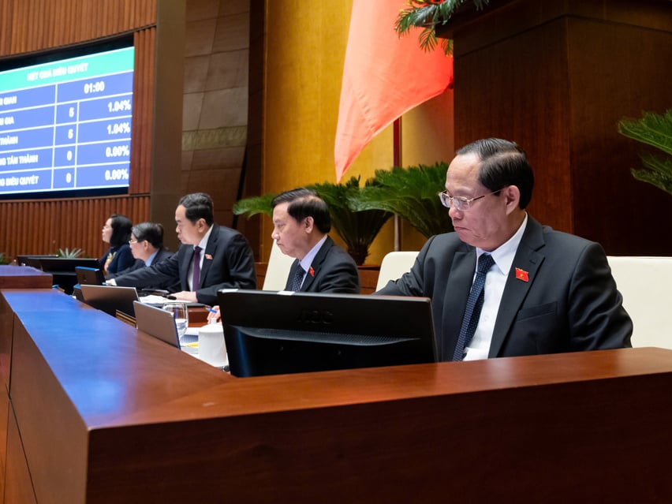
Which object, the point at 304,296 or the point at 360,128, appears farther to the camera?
the point at 360,128

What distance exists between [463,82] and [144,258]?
119 inches

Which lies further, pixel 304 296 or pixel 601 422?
pixel 304 296

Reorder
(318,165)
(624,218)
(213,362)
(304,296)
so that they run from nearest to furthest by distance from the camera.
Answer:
(304,296)
(213,362)
(624,218)
(318,165)

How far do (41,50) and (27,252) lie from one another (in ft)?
7.81

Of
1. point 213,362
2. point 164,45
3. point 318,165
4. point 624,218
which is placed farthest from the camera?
point 164,45

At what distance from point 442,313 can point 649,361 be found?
3.05 ft

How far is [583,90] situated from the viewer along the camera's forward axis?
2537 mm

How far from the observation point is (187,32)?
8856 millimetres

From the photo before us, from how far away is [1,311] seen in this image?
2198 millimetres

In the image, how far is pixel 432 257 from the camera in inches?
73.6

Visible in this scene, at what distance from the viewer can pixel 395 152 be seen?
465 cm

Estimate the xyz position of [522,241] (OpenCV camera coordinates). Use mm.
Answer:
(478, -26, 1661)

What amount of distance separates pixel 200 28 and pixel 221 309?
8360mm

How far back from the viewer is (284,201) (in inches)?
111

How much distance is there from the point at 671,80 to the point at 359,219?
195 cm

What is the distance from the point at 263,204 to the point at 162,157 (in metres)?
2.98

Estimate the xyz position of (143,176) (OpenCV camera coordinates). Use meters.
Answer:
(-2.09, -0.82, 7.05)

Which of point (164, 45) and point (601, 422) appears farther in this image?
point (164, 45)

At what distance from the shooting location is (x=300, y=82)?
5.93 meters

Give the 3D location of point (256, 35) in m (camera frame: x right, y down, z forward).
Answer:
(-0.93, -2.56, 7.67)

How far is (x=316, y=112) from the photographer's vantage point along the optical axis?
5689mm

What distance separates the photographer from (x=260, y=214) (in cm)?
690
